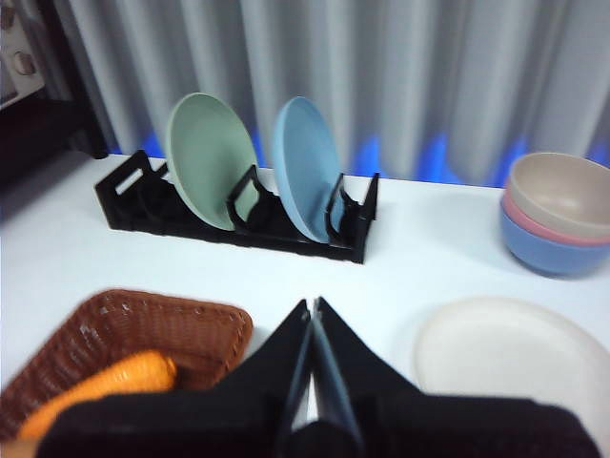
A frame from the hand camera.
Which is further into the scene, the surface at column 22, row 250 or the surface at column 335, row 287?
Answer:
the surface at column 22, row 250
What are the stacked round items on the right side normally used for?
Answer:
Holding food
Which one is more distant from the lens: the black dish rack near column 239, row 223 or the point near column 104, row 380?
Answer:
the black dish rack
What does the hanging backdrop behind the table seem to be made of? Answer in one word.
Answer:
Fabric
The basket near column 124, row 329: less than 300 mm from camera? (yes/no)
Answer:
no
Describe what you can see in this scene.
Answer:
A white table holds a black rack with a pale green plate and a light blue plate standing in it, a stack of bowls, a white plate, and a brown basket with a long orange item inside. Pale grey curtains hang behind the table with a blue glow near their base. Dark gripper fingers show at the bottom of the view.
